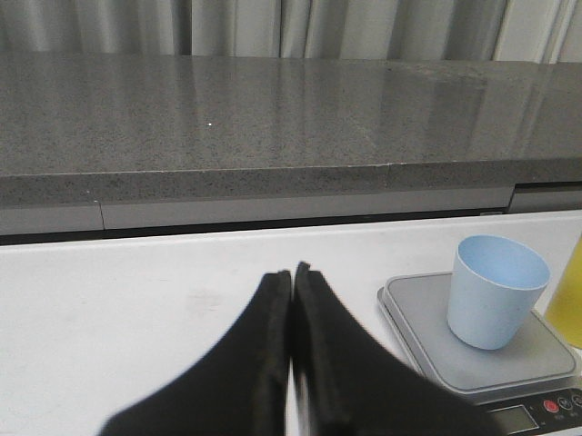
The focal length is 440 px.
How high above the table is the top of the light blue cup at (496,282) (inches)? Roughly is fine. about 5 inches
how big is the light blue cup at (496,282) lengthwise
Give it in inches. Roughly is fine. about 4 inches
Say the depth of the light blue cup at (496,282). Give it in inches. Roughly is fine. about 16 inches
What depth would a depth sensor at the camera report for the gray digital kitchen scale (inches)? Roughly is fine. about 15 inches
